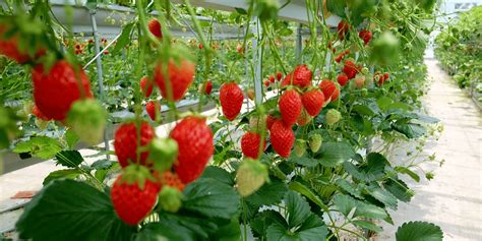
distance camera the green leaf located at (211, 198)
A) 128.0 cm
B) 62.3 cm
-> B
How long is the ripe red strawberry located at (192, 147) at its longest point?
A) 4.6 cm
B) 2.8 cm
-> A
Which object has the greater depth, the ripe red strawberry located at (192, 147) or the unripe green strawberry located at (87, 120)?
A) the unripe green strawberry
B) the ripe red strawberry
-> B
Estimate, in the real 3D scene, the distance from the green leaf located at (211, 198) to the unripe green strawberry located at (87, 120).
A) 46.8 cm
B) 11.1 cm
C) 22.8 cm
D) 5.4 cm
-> C
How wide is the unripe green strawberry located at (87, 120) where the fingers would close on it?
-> 2.4 cm
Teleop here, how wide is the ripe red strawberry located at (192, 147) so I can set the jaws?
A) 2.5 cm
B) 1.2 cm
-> A
